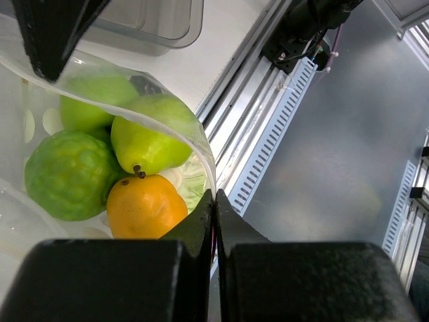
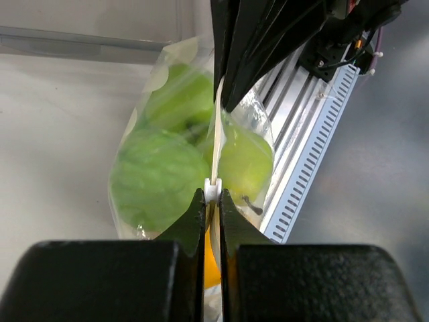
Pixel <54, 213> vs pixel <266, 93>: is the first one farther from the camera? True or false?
False
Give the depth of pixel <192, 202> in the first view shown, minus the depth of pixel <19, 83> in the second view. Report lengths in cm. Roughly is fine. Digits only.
-9
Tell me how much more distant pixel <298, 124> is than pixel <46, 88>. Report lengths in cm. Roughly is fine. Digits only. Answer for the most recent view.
10
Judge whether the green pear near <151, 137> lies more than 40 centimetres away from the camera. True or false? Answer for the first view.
False
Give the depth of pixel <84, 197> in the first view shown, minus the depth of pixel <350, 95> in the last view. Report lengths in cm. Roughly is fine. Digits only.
-28
